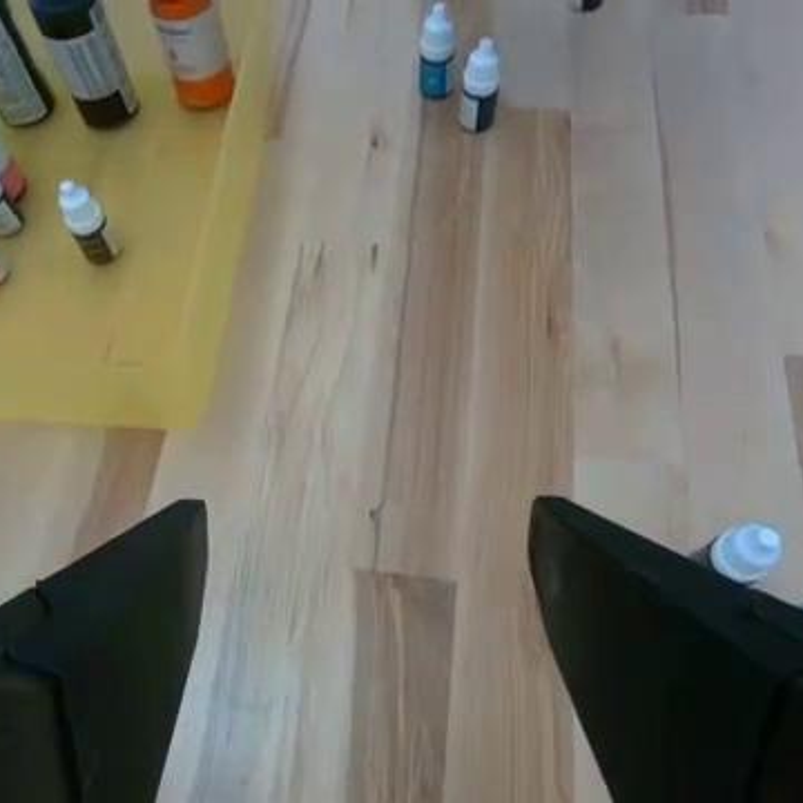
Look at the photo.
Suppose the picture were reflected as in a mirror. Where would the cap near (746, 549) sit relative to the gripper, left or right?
left
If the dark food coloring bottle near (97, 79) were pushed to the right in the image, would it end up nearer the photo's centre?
yes
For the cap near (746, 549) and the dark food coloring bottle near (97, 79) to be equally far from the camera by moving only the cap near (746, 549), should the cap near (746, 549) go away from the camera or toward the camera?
away from the camera
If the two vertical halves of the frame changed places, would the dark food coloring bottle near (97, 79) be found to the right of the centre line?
yes
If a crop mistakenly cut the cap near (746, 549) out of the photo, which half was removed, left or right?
right
